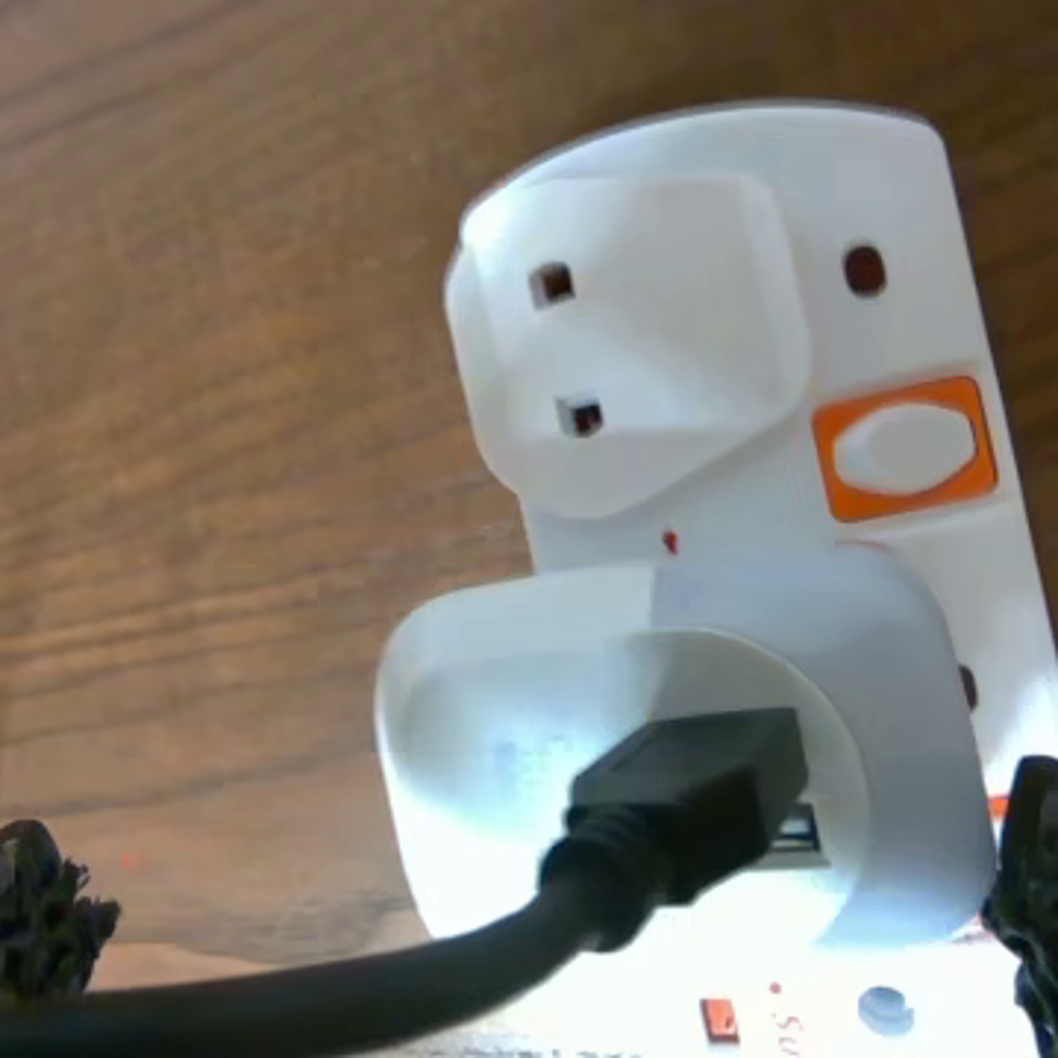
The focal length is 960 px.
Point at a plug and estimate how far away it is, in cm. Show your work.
Location: (633, 339)
Endpoints: (463, 370), (800, 302)
Size in the image = sqrt((800 - 463)**2 + (370 - 302)**2) = 344 px
Real size ~ 4.6 cm
Depth = focal length * real size / size in the image = 960 * 4.6 / 344 = 12.8 cm
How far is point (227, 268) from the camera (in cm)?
18.5
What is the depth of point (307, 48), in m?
0.175
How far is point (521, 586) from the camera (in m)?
0.111
